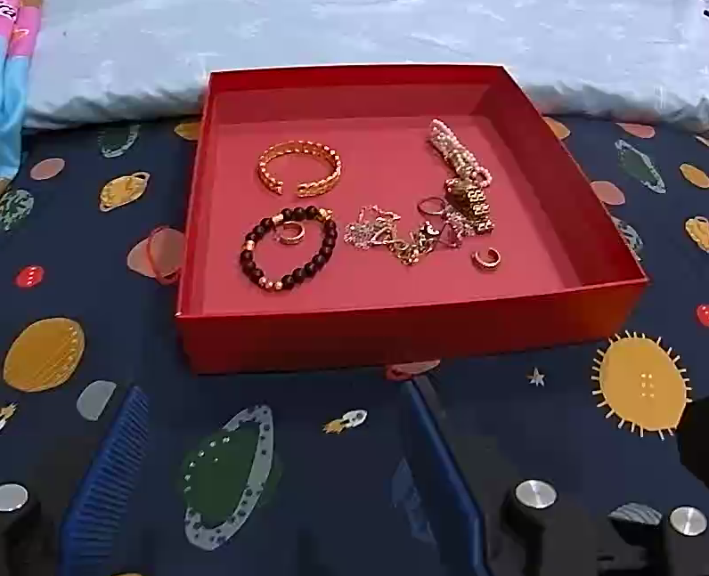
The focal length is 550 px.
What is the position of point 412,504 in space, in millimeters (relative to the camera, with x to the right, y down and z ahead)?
(29, 98, 235)

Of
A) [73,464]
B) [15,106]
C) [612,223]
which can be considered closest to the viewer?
[73,464]

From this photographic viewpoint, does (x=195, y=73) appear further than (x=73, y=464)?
Yes

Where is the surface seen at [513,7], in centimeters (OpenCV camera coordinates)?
(19.7, -31.9, 56.3)

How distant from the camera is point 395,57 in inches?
17.61

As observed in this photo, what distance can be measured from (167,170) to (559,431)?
31.7 cm

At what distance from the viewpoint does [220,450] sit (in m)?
0.245

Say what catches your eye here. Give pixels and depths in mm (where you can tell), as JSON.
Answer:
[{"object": "dark bead bracelet", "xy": [288, 251]}, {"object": "gold cuff bangle", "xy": [298, 169]}, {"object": "loose gold ring", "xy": [488, 258]}, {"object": "gold link band", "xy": [470, 202]}, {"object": "shallow red tray", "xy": [408, 322], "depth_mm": 255}]

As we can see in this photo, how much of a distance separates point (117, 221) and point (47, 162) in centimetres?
11.8

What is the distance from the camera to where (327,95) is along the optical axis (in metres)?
0.415

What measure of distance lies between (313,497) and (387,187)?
0.729ft

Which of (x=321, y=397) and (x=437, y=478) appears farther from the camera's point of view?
(x=321, y=397)

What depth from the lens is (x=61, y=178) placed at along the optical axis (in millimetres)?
377

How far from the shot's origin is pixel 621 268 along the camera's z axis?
0.942ft

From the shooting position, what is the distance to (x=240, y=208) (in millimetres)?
354

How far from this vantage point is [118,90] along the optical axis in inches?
15.46

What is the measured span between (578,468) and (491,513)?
20.0cm

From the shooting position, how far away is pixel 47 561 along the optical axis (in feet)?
0.205
